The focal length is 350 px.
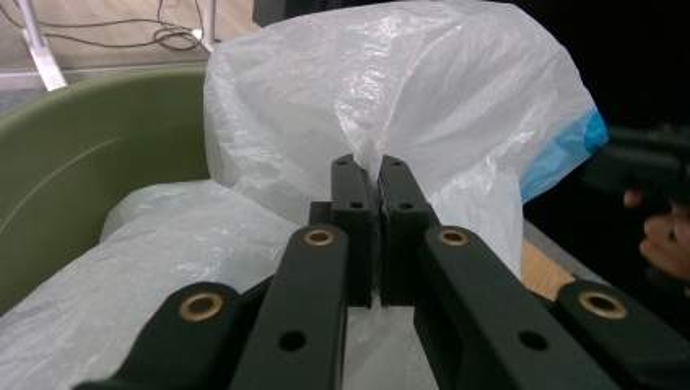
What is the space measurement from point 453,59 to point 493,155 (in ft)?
0.14

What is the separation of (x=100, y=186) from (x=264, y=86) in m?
0.10

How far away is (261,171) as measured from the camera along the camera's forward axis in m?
0.15

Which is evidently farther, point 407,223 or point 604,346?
point 407,223

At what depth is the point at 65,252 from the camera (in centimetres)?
16.8

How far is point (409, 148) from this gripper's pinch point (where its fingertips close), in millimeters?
32

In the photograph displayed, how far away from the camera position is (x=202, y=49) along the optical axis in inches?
74.03

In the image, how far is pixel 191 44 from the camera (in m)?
1.88

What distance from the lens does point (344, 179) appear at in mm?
103

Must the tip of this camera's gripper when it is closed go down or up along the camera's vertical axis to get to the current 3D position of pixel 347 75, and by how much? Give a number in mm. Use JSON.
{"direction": "up", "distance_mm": 46}

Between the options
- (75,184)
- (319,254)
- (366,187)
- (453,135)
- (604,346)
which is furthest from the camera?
(75,184)

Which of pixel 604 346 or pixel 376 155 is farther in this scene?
pixel 376 155

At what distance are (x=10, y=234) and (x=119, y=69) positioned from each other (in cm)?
176.6

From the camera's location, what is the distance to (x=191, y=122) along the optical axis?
211mm

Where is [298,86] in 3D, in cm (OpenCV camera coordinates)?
(-2.0, -4.7, 15.4)

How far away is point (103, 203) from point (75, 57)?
1801 millimetres

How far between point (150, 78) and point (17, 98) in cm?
154.9

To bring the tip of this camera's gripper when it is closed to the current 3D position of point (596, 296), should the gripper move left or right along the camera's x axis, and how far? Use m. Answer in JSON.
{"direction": "right", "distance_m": 0.037}

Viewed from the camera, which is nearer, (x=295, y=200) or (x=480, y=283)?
(x=480, y=283)

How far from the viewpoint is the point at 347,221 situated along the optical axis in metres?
0.09

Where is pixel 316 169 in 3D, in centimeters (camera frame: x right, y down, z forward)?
(-1.1, -1.0, 14.3)

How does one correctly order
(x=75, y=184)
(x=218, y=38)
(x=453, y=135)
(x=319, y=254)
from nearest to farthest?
(x=319, y=254) < (x=453, y=135) < (x=75, y=184) < (x=218, y=38)

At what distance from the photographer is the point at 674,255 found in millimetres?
237

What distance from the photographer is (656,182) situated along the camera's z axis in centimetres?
20.7

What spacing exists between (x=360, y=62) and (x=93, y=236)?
0.541ft

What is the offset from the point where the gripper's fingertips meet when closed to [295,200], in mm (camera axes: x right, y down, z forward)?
(-25, 7, 36)

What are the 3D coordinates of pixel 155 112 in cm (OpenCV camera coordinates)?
(-10.4, -4.5, 19.2)
